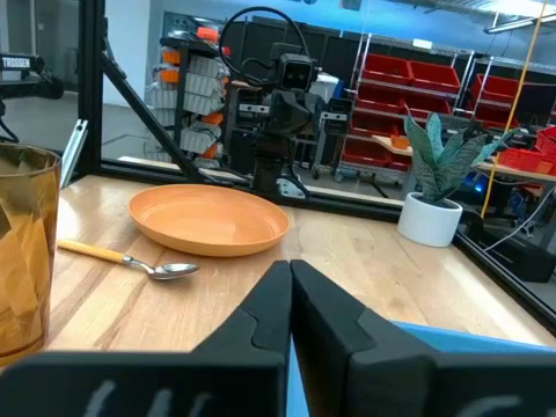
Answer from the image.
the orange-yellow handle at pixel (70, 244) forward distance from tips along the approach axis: 0.31 m
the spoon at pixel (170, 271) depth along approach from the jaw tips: 0.27 m
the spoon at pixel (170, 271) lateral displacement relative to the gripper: left: 0.10 m
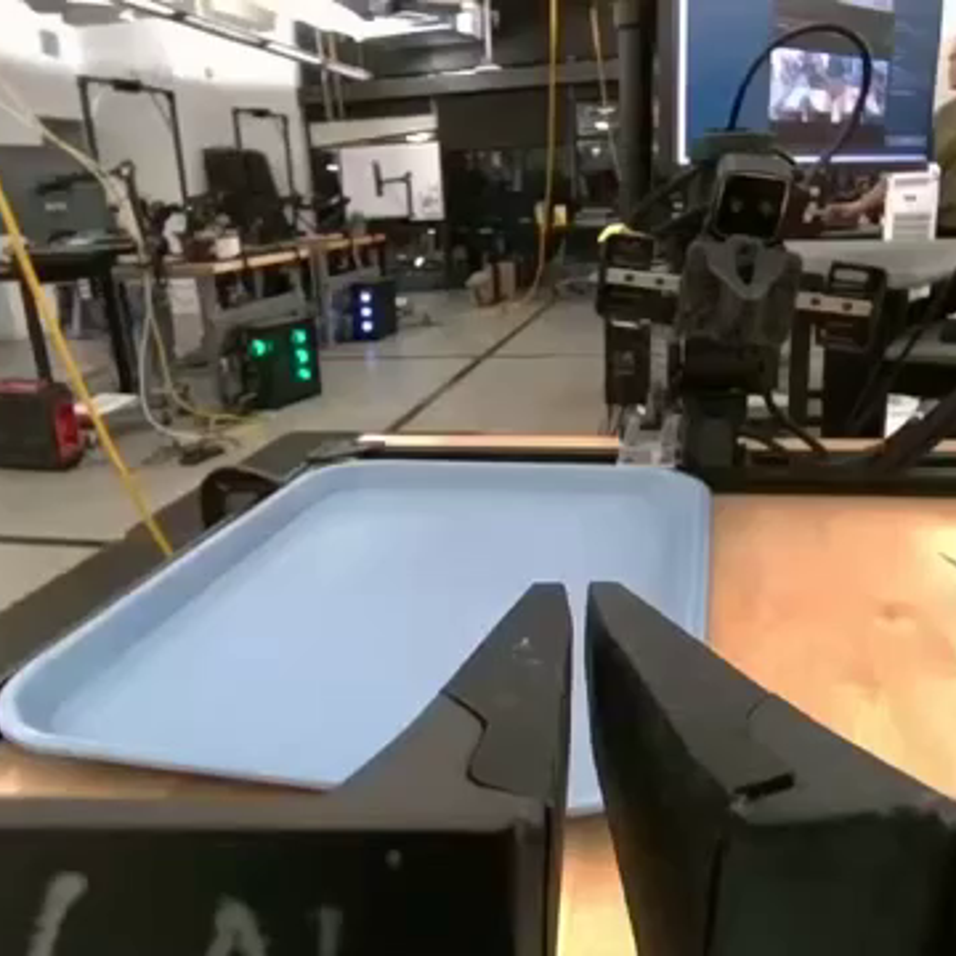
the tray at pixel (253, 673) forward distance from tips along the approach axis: 0.33 m
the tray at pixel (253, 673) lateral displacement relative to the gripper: left: 0.15 m
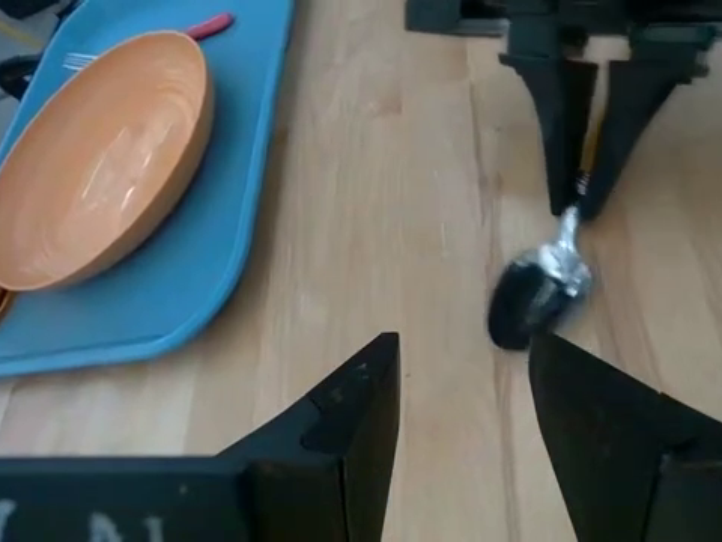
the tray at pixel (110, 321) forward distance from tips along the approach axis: 0.22 m
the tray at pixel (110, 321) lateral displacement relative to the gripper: left: 0.24 m
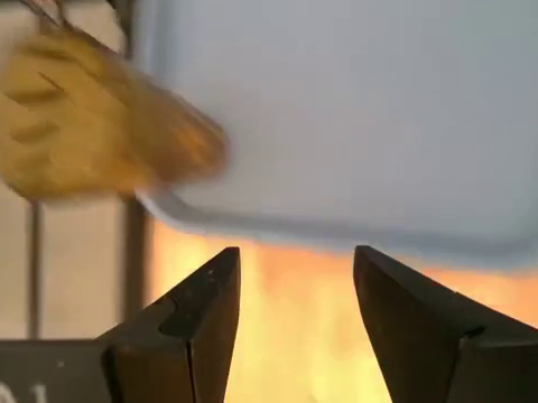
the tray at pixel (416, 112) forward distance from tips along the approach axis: 0.18 m
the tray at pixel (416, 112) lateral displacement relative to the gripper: right: 0.10 m
